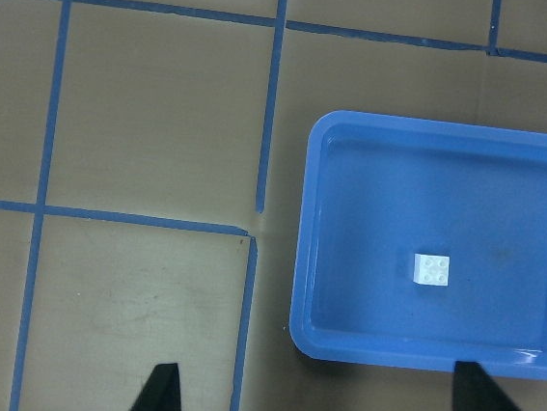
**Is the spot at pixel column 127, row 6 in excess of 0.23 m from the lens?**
yep

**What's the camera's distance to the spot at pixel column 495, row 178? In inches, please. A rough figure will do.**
roughly 19 in

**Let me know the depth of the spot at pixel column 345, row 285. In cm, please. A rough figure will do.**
roughly 49 cm

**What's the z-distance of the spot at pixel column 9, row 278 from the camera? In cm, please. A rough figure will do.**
roughly 49 cm

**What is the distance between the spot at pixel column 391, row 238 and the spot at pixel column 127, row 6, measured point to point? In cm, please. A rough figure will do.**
roughly 38 cm

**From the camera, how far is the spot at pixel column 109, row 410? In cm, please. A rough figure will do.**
roughly 49 cm

